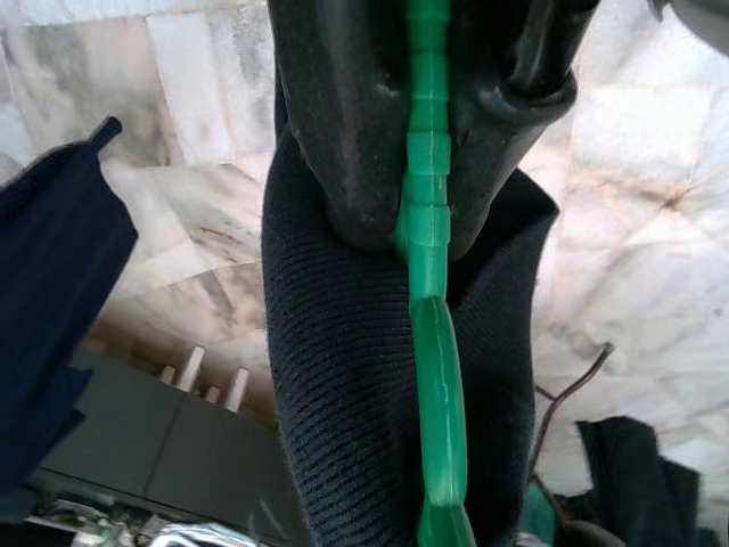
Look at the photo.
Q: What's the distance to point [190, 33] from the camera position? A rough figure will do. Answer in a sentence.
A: Point [190, 33] has a depth from the camera of 788 mm.
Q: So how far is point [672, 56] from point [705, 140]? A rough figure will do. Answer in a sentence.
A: Point [672, 56] and point [705, 140] sit about 196 mm from each other.
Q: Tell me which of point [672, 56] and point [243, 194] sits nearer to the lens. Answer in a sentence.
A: In this photo, of point [672, 56] and point [243, 194], the one closer to the camera is point [672, 56].
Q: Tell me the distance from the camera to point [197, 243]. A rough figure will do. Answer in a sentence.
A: The z-distance from the camera to point [197, 243] is 1174 mm.
